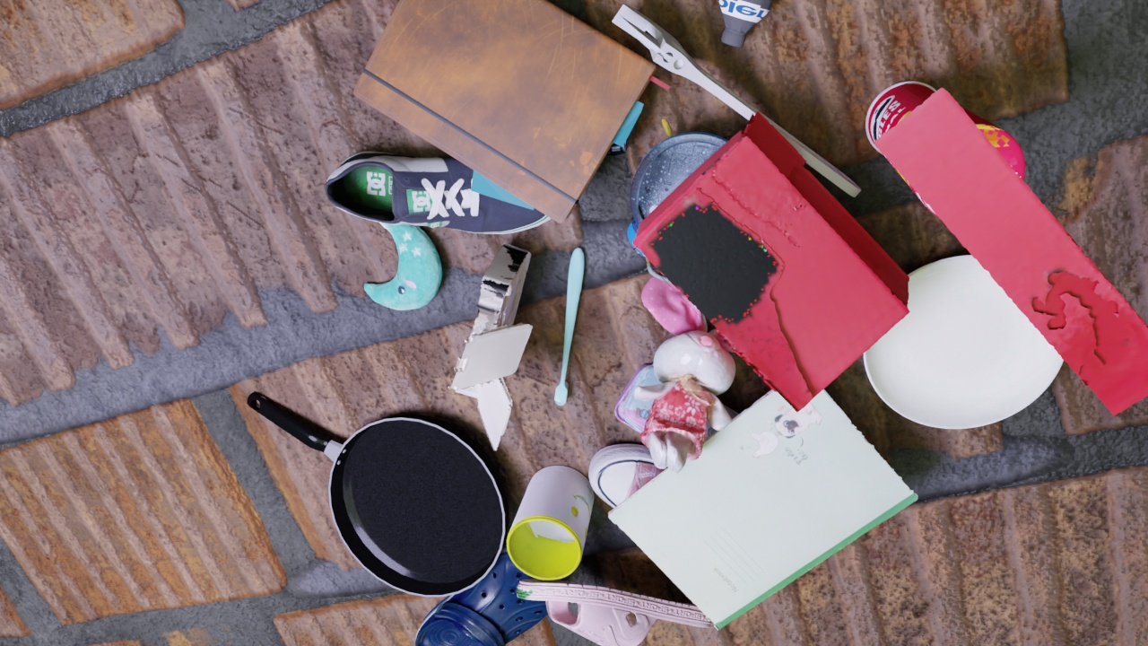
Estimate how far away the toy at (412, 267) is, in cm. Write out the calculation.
Edge pixels: (402, 224), (402, 311)
Physical size across the line of sight ≈ 9.2 cm
Size in the image = 311 - 224 = 87 px
Focal length ≈ 820 px
Distance from the camera = focal length * physical size / size in the image = 820 * 9.2 / 87 = 86.7 cm
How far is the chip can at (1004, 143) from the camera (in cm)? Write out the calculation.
Edge pixels: (865, 118), (1021, 149)
Physical size across the line of sight ≈ 12.5 cm
Size in the image = sqrt((1021 - 865)^2 + (149 - 118)^2) = 159 px
Distance from the camera = focal length * physical size / size in the image = 820 * 12.5 / 159 = 64.5 cm
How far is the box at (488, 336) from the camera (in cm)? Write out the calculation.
Edge pixels: (530, 252), (485, 430)
Physical size across the line of sight ≈ 17.9 cm
Size in the image = sqrt((530 - 485)^2 + (430 - 252)^2) = 184 px
Distance from the camera = focal length * physical size / size in the image = 820 * 17.9 / 184 = 79.8 cm
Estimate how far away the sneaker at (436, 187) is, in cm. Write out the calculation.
Edge pixels: (325, 193), (548, 217)
Physical size across the line of sight ≈ 22.0 cm
Size in the image = sqrt((548 - 325)^2 + (217 - 193)^2) = 224 px
Distance from the camera = focal length * physical size / size in the image = 820 * 22.0 / 224 = 80.5 cm
